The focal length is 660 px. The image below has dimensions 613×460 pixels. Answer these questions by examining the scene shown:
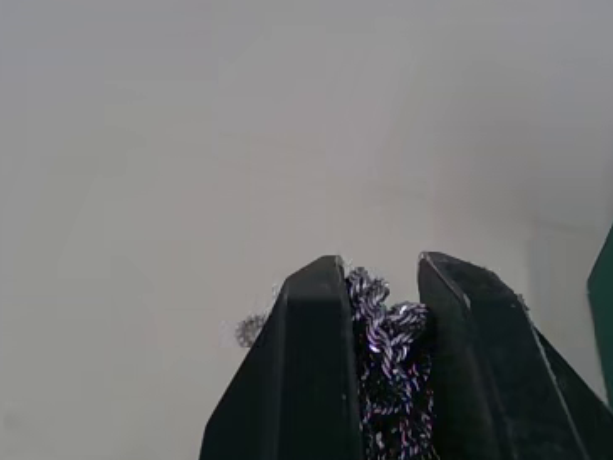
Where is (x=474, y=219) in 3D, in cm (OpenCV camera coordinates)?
(7.4, -0.5, 29.0)

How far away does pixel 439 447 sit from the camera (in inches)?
3.08

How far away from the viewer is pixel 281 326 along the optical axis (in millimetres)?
74

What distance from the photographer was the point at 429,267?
0.088m

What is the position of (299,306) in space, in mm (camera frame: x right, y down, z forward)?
(-1, 9, 76)

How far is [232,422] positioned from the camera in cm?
6.8

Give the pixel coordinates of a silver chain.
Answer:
(392,373)

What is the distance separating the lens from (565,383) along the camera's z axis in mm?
67

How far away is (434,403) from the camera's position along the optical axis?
81mm

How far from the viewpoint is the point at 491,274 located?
3.27 inches

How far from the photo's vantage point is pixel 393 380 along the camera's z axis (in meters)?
0.083

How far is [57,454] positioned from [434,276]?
0.156 m
